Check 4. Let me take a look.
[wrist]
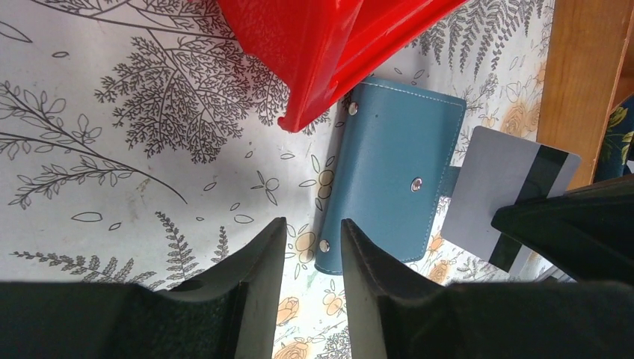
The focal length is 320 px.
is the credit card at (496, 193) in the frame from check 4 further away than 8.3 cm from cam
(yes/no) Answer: yes
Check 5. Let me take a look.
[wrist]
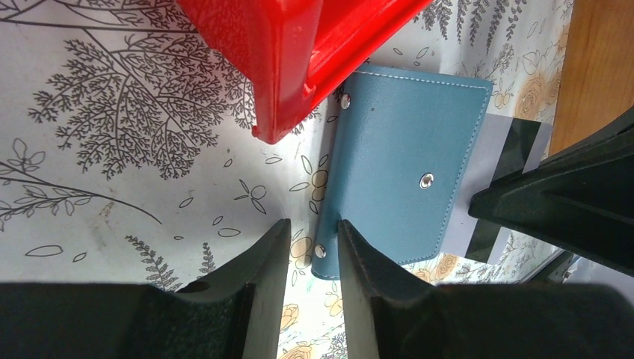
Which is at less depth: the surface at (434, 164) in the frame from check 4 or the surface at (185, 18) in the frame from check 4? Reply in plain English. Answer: the surface at (185, 18) in the frame from check 4
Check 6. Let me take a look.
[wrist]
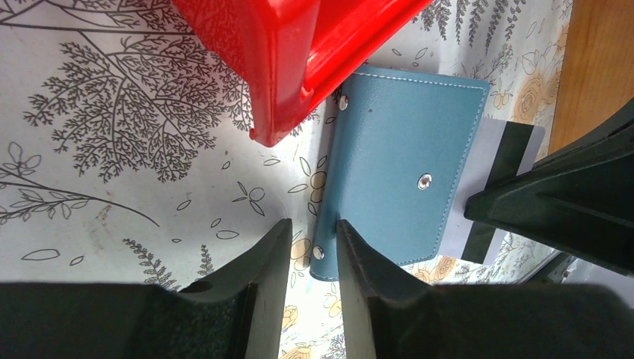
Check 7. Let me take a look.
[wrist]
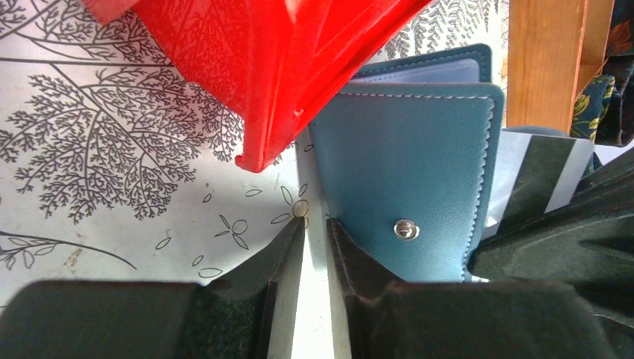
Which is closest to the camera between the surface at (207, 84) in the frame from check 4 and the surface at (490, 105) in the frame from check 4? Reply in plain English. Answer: The surface at (207, 84) in the frame from check 4, I think.
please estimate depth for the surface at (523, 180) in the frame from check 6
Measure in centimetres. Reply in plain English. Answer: 16.3 cm, roughly.
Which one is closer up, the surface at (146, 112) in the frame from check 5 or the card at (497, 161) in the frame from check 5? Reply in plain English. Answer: Closer: the surface at (146, 112) in the frame from check 5
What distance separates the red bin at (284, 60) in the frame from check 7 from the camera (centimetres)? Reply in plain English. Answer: I'd estimate 5.6 cm.
